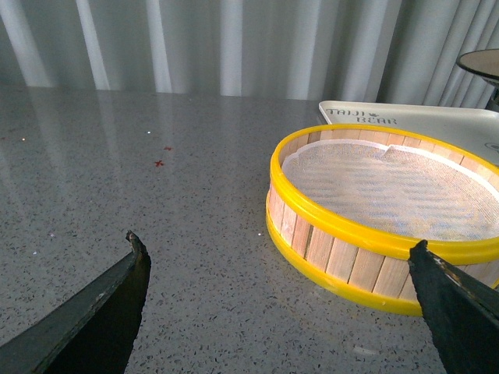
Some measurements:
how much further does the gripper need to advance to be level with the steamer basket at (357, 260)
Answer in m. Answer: Looking down the gripper's axis, the fingertips are behind the steamer basket at (357, 260) by 0.085 meters.
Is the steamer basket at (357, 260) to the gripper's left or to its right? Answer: Aligning the TCP with the steamer basket at (357, 260) requires a shift to the right.
